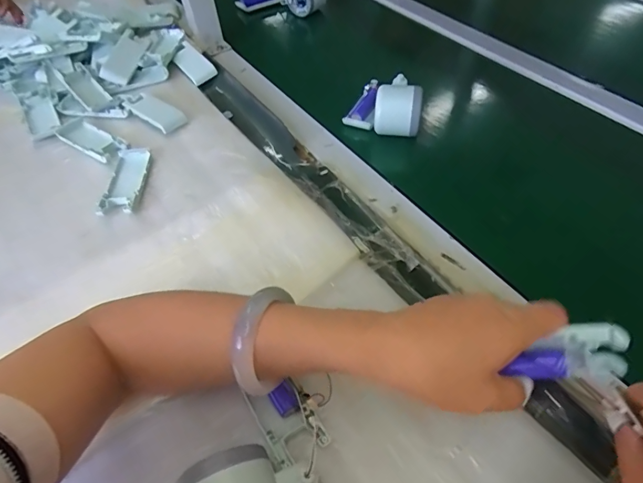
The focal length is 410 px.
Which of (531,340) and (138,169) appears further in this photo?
(138,169)

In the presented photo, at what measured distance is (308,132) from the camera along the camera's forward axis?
543 millimetres

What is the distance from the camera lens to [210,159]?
49.9cm

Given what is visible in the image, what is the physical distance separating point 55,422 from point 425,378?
230 mm

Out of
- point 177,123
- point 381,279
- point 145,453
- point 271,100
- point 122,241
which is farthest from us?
point 271,100

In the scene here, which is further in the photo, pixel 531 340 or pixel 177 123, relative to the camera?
pixel 177 123

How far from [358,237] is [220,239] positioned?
0.450ft

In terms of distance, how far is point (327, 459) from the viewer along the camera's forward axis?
11.21 inches

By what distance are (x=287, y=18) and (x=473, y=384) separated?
0.80m

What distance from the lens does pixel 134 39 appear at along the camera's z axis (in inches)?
26.15

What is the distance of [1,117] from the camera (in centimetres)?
59.9

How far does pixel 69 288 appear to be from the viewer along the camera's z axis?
0.40 m

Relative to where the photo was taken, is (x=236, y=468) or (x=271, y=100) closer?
(x=236, y=468)

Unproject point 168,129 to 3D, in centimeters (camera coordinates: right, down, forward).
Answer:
(-19.9, -14.7, 54.5)

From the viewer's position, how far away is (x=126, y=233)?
1.416 feet

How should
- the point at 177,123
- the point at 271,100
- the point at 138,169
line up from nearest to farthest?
the point at 138,169 → the point at 177,123 → the point at 271,100

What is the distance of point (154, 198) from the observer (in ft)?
1.53

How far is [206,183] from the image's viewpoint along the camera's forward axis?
1.554 feet

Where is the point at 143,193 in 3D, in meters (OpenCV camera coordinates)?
(-0.201, -0.054, 0.470)

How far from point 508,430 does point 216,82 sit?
0.57 m

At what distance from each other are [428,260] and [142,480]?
29.4 centimetres

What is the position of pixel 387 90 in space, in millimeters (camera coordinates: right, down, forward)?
(78, -177, 488)

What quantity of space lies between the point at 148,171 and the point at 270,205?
166 millimetres
